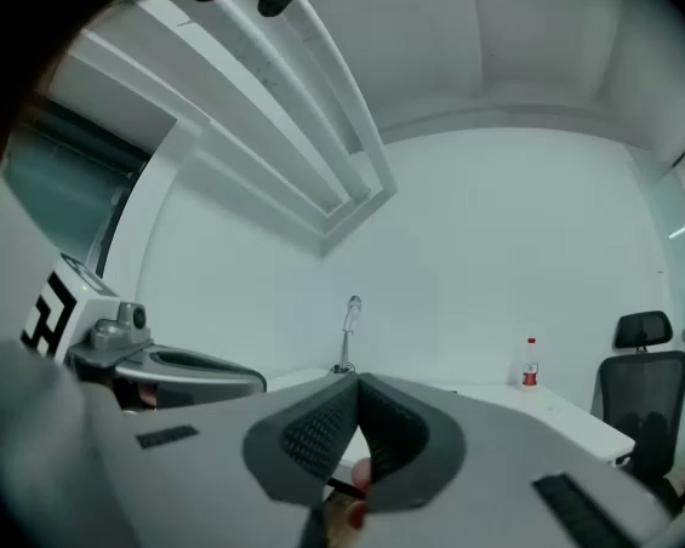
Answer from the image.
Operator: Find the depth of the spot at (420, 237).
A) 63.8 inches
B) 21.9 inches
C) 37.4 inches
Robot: C
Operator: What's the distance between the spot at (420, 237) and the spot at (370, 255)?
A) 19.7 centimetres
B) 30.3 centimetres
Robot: B
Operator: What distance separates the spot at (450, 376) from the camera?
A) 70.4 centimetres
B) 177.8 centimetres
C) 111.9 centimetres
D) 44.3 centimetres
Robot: A
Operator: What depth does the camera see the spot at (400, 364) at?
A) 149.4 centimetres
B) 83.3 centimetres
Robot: B
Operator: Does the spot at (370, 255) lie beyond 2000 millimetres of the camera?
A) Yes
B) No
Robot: B
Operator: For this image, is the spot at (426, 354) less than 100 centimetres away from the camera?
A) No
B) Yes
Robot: B
